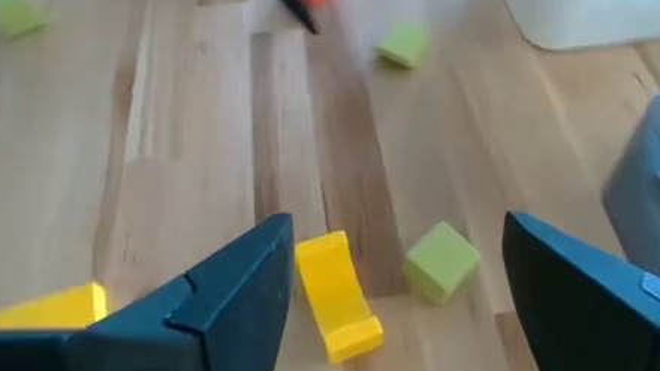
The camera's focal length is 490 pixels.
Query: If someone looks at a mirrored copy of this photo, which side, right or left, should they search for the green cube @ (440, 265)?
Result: left
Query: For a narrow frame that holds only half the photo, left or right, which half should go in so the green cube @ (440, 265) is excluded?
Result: left
